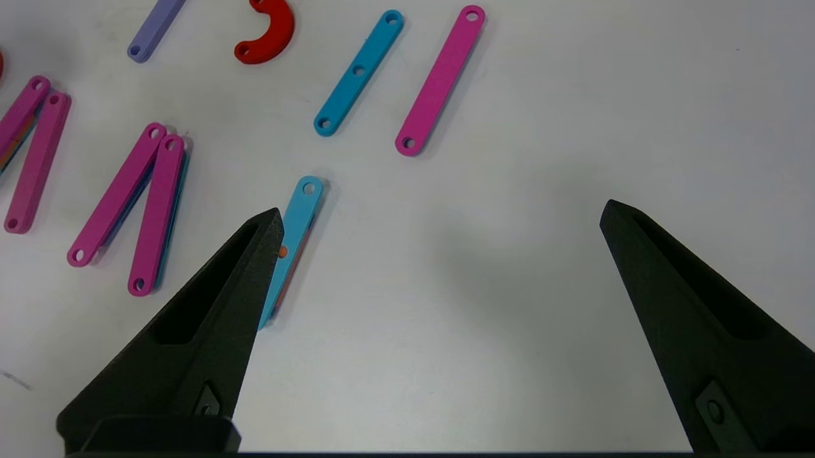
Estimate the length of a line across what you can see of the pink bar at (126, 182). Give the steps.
True span ≈ 12.9 cm
Edge pixels: (74, 266), (162, 125)
Apparent span = sqrt((162 - 74)^2 + (266 - 125)^2) = 166 px
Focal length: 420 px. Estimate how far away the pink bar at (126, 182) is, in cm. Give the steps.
Depth = focal length * true span / apparent span = 420 * 12.9 / 166 = 32.6 cm
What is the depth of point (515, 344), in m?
0.273
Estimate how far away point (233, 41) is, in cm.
35.5
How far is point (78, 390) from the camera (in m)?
0.311
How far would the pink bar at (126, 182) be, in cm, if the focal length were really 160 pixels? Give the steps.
Depth = focal length * true span / apparent span = 160 * 12.9 / 166 = 12.4 cm
